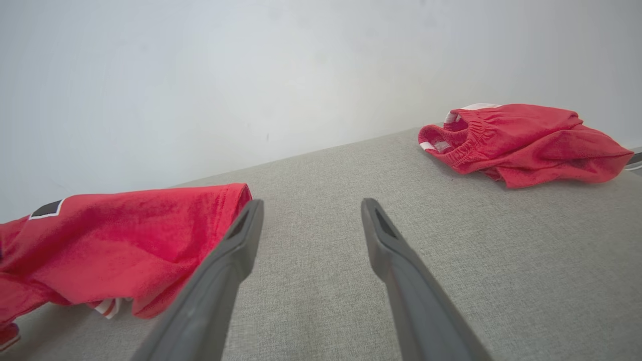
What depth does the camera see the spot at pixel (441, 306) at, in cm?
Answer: It's about 6.1 centimetres away.
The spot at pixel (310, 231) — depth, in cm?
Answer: The depth is 24.1 centimetres.
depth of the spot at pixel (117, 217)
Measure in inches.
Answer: About 7.8 inches from the camera.
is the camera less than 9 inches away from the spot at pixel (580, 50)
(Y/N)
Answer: N
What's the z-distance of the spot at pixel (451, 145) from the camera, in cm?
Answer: The depth is 30.0 centimetres.
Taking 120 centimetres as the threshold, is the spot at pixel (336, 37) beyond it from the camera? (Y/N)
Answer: N
